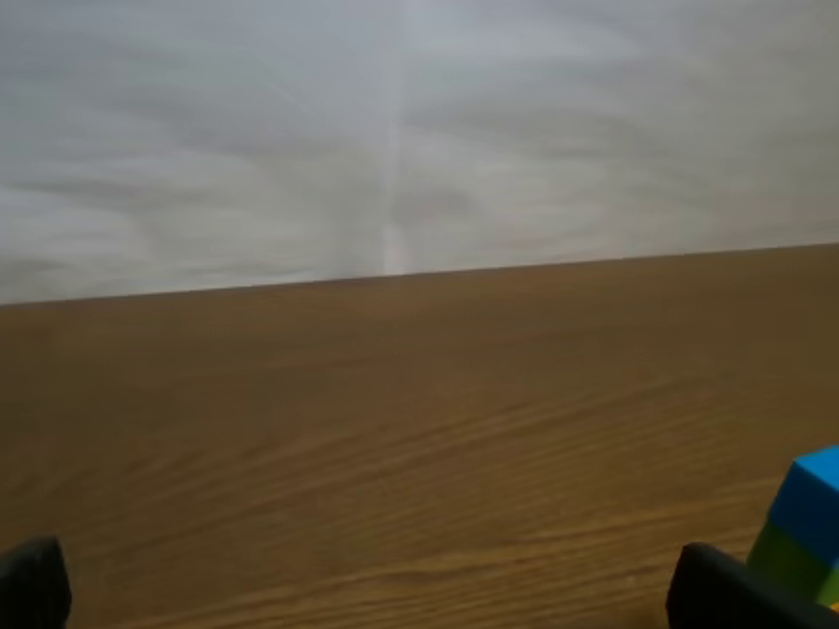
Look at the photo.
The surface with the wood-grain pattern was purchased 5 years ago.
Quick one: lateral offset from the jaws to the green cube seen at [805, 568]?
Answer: From here, 16.1 centimeters to the right.
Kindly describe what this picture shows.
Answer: The picture shows a mostly empty brown wood-grain surface against a creased whitish backdrop, with a blue block on a green one and a bit of orange at the lower right, and dark gripper tips at the lower edges.
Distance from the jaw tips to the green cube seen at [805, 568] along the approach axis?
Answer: 11.3 centimeters ahead.
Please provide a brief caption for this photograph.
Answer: Colourful stacked blocks stand at the edge of view on a brown wood-grain surface before a pale backdrop.
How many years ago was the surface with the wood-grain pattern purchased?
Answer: It was purchased 5 years ago.
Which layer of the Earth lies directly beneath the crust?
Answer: The mantle
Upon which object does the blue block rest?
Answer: A green block
